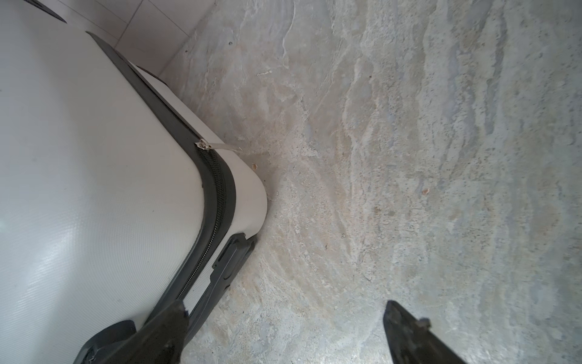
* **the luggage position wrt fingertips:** 8.9 centimetres to the left / 2.4 centimetres up / 4.9 centimetres forward
